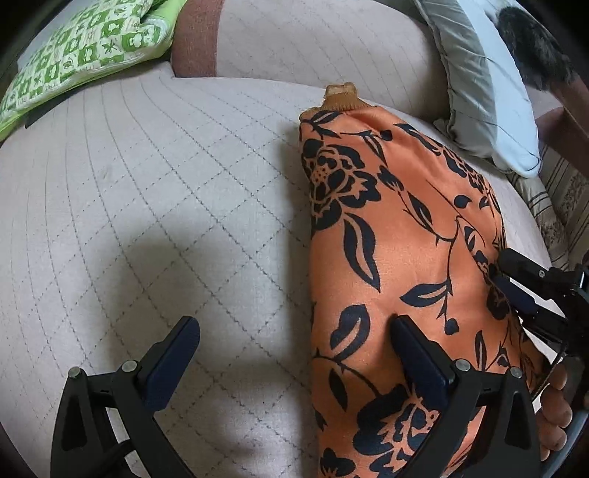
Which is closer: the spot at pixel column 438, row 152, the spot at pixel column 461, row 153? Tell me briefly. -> The spot at pixel column 438, row 152, I think.
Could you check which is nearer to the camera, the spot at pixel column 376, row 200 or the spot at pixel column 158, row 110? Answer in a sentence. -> The nearer one is the spot at pixel column 376, row 200.
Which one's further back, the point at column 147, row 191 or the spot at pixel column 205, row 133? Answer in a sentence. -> The spot at pixel column 205, row 133 is further away.
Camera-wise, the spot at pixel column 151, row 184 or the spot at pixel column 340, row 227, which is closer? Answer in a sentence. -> It's the spot at pixel column 340, row 227.
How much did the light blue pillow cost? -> I can't tell its price from the photo.
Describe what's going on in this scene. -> A soft orange fabric item with dark flowers and leaves stands upright on a pale quilted surface, with black gripper jaws around its lower part. More black jaws are at the lower left, and part of a person's hand shows at the right edge. Green-and-white and light blue pillows rest along the back.
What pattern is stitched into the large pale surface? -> A quilted diamond pattern.
